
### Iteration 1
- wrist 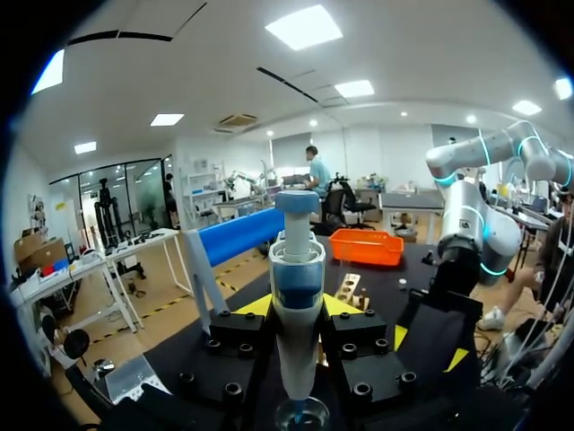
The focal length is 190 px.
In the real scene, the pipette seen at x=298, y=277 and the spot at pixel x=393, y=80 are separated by 3.4 metres, point to point.
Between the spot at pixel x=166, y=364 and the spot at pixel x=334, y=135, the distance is 6.0 metres.

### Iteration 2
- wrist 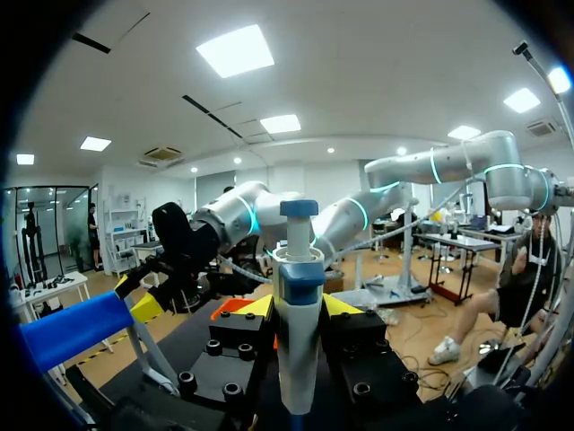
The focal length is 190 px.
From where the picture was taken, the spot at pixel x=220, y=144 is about 3.5 metres away.
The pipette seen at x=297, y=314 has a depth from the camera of 0.1 metres.
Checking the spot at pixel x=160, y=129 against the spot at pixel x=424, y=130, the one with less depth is the spot at pixel x=160, y=129.
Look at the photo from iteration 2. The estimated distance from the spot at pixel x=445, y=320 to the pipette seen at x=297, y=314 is 2.2 metres.
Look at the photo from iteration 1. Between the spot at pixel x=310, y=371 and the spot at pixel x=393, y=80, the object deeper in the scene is the spot at pixel x=393, y=80.
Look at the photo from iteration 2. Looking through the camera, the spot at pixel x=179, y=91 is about 1.5 metres away.
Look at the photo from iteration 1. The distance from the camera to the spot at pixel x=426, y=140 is 3.9 metres.
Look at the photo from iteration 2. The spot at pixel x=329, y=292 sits 2.2 metres from the camera.
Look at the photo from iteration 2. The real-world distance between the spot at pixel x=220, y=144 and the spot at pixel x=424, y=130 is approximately 4.2 metres.
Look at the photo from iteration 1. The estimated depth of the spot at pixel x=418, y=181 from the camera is 4.3 metres.
